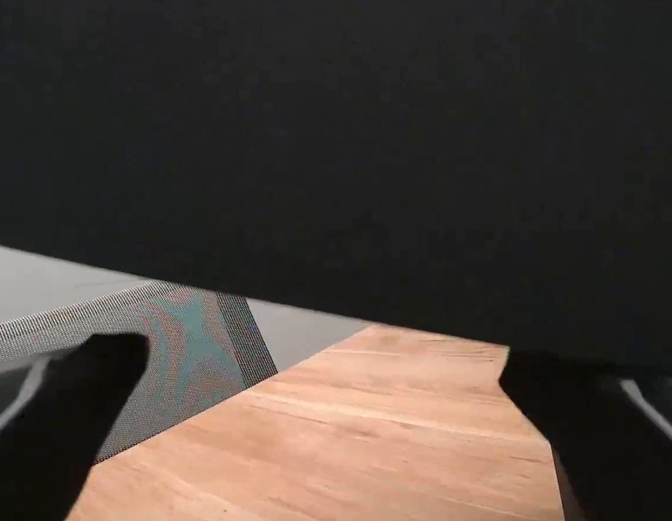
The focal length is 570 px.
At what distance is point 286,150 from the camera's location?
73mm

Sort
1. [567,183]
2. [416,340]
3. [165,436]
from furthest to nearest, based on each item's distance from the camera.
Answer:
[416,340] > [165,436] > [567,183]

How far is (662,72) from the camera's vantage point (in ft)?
0.239

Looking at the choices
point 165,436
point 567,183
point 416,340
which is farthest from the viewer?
point 416,340

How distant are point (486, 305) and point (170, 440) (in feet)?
2.068

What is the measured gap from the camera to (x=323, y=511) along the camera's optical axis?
1.411 ft

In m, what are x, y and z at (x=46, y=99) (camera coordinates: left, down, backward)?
(0.040, -0.022, -0.075)

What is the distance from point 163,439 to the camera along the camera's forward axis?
0.643m

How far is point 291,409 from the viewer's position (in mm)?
658

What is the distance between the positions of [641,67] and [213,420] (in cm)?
66.9

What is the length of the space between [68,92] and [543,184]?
65 millimetres

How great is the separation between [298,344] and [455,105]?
7.449 ft

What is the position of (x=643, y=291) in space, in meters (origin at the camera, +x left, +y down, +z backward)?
(-0.040, 0.004, -0.072)

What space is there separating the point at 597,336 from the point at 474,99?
0.034 meters

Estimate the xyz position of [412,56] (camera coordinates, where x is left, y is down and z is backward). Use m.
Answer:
(-0.010, -0.026, -0.072)

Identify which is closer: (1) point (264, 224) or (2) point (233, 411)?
(1) point (264, 224)

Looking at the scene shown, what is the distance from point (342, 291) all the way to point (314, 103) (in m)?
0.025

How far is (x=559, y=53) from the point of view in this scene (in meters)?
0.073

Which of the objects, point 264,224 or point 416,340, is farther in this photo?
point 416,340

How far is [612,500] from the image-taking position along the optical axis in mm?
79

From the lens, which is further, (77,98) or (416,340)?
(416,340)

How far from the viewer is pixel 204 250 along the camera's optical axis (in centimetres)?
7.6

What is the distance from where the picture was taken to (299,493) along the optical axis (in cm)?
46.3
